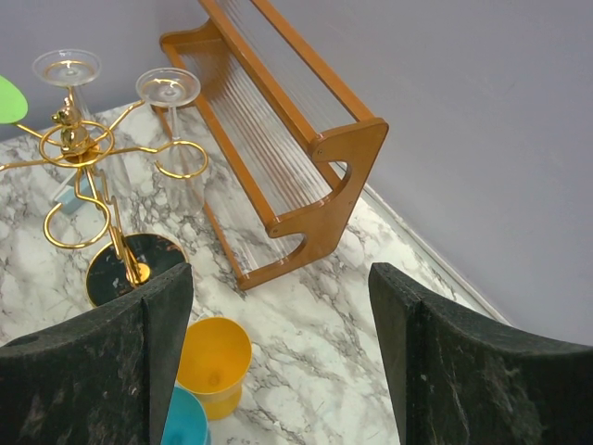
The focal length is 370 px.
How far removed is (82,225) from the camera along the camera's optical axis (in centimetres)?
63.2

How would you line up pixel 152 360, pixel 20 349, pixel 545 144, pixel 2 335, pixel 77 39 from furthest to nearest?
pixel 77 39
pixel 2 335
pixel 545 144
pixel 152 360
pixel 20 349

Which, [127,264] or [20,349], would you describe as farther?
[127,264]

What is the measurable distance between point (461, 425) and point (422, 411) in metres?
0.021

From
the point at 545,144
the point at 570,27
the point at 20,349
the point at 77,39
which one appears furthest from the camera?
the point at 77,39

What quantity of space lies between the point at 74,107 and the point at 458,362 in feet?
1.252

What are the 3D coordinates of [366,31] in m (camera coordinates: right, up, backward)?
(0.118, 0.333, -0.628)

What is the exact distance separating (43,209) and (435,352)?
2.423 ft

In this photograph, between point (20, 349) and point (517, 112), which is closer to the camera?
point (20, 349)

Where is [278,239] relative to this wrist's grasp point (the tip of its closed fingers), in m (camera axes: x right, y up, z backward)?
(-0.030, -0.010, -0.527)

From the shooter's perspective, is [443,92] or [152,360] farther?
[443,92]

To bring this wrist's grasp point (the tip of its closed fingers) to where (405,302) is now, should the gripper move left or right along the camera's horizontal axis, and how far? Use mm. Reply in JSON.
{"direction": "right", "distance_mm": 37}

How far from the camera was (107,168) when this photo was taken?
712 millimetres

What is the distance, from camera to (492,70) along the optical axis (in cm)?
49.2

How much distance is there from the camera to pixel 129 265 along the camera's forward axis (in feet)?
1.591

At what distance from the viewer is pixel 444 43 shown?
52.8cm

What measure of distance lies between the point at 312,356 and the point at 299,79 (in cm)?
40.7

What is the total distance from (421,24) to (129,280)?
0.577m

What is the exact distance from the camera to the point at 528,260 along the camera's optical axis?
57.3 centimetres

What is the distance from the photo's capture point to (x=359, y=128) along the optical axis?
41.0 cm

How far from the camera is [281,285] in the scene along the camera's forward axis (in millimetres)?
624

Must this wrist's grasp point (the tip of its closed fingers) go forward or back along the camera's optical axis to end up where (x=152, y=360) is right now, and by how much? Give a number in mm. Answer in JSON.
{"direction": "back", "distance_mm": 45}

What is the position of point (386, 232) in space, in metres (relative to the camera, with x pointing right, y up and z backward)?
(0.176, -0.016, -0.724)

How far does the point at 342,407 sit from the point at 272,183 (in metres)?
0.433

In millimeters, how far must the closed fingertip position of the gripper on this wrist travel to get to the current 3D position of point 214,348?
329

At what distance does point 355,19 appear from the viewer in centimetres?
63.4

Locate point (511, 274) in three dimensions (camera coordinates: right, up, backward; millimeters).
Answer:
(359, -85, -607)
